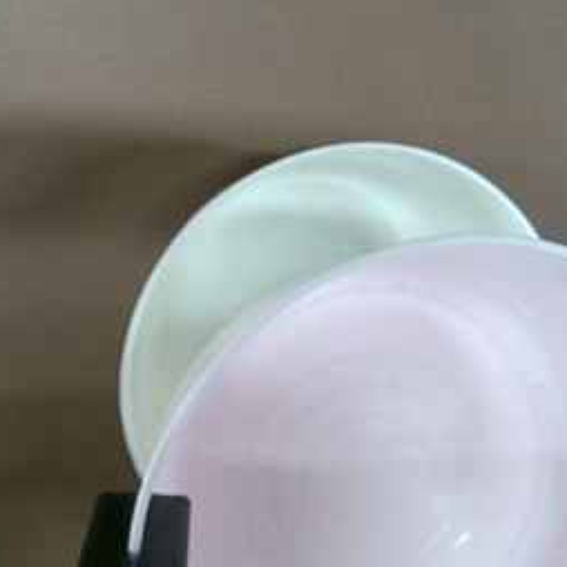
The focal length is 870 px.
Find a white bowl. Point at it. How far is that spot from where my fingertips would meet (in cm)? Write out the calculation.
Where the fingertips would meet: at (140, 546), depth ≈ 16.4 cm
White bowl: at (304, 235), depth ≈ 24.8 cm
Forward = object depth − fingertip depth = 24.8 − 16.4 = 8.4 cm
Right of the fingertips ≈ 4.2 cm
Down from the fingertips ≈ -5.8 cm
Straight-line distance = √(forward² + right² + down²) = √(8.4² + 4.2² + (-5.8)²) = 11.0 cm
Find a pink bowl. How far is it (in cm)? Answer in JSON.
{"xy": [481, 454], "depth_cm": 19.6}
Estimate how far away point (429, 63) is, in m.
0.253
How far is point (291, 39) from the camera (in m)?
0.245
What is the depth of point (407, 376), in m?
0.195
